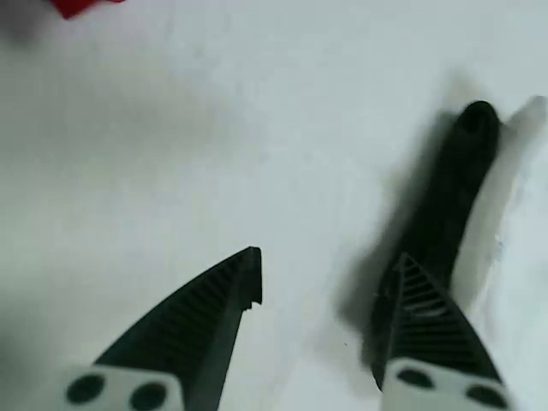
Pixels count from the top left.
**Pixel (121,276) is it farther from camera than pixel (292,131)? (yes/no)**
no

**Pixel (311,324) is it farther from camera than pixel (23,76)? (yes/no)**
yes

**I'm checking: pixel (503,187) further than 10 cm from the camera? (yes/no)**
yes

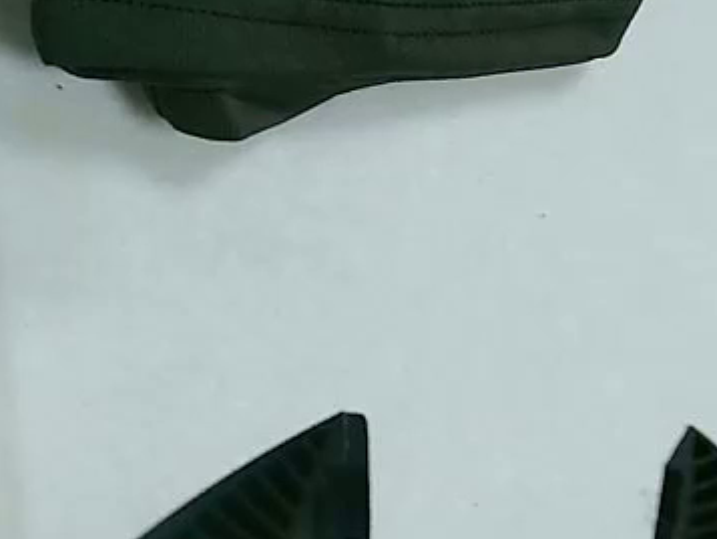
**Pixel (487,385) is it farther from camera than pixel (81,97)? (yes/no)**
yes

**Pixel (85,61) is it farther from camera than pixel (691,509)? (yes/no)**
yes

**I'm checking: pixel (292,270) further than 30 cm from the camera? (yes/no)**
no

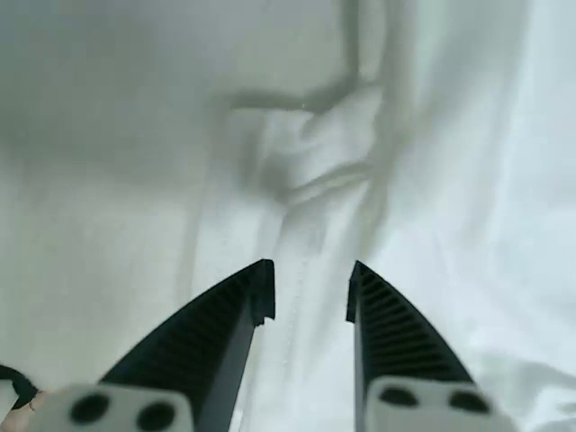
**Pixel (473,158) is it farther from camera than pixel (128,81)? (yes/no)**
yes

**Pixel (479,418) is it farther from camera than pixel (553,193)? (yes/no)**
no

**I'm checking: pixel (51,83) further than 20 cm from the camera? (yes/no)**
no

